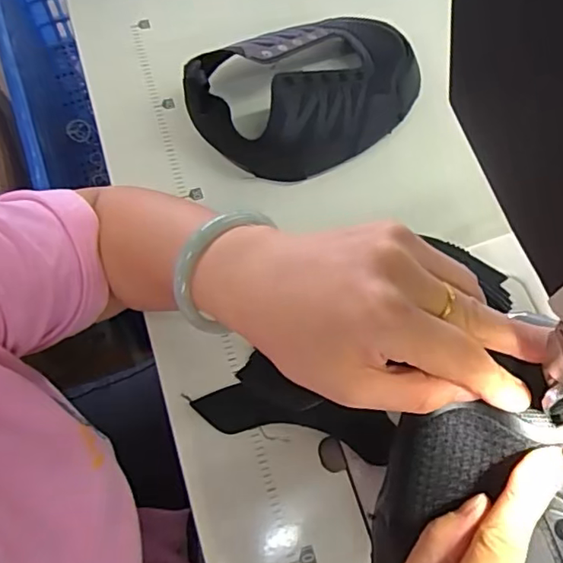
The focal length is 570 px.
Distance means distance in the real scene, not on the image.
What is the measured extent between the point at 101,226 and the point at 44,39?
0.89 metres

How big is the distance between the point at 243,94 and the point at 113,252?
0.806ft

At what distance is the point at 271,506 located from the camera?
1.323 feet

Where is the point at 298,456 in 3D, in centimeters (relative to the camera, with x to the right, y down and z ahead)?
(1.2, 12.7, 41.5)

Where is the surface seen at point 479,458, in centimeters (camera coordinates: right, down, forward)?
(8.7, 7.8, 25.2)

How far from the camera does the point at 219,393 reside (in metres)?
0.43

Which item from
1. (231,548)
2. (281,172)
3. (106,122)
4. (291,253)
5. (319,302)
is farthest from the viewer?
(106,122)

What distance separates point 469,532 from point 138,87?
0.46m

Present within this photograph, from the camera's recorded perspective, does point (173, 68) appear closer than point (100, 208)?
No

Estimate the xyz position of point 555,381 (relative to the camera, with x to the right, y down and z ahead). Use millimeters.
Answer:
(110, 40, 230)

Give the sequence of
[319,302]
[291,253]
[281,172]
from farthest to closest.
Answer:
1. [281,172]
2. [291,253]
3. [319,302]

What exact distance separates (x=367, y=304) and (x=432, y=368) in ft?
0.13

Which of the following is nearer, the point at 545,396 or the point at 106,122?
the point at 545,396

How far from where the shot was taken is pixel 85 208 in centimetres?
36.2

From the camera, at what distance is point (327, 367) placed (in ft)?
0.78

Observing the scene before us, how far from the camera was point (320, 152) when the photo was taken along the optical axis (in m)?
0.48

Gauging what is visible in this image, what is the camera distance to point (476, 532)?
9.01 inches

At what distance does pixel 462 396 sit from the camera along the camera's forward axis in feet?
0.80

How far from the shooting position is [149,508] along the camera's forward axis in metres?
0.55

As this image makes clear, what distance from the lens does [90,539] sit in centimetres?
32.7

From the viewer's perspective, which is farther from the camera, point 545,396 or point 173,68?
point 173,68

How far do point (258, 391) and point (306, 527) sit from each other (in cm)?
10.1

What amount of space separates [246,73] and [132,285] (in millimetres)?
284
